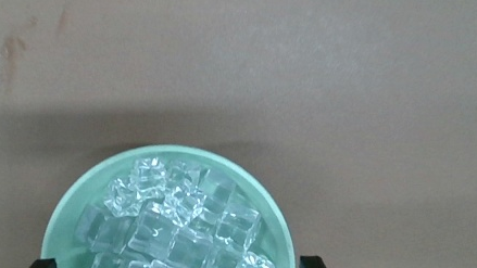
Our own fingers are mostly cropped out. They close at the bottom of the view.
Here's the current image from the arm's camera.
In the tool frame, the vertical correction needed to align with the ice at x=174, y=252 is 3.3 centimetres down.
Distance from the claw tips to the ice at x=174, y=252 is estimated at 9.2 centimetres.
